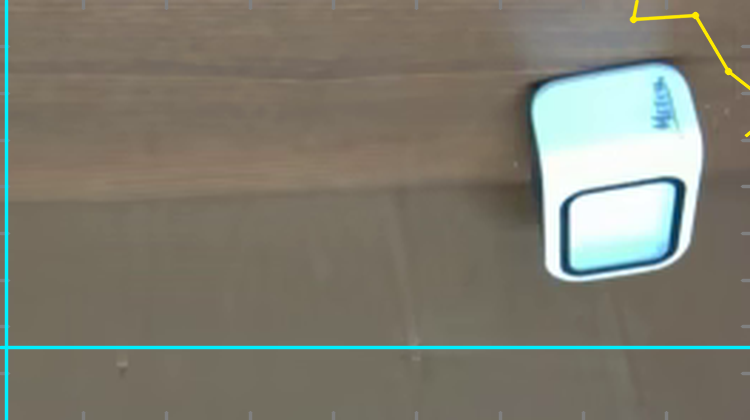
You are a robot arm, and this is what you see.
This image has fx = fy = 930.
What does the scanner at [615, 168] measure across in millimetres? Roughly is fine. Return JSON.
{"estimate_mm": 92}
